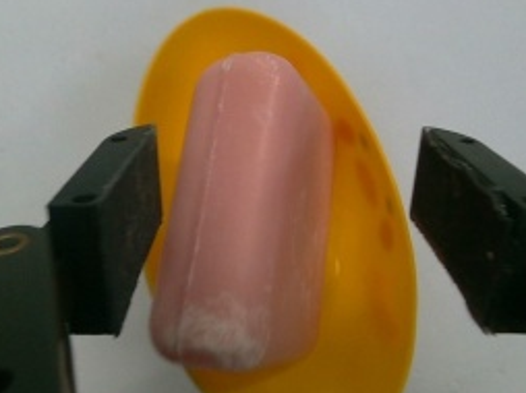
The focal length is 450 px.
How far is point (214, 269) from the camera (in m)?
0.098
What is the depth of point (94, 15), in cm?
20.0
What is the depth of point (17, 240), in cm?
7.4
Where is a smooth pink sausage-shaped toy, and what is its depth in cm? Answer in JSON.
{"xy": [235, 309], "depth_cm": 9.6}
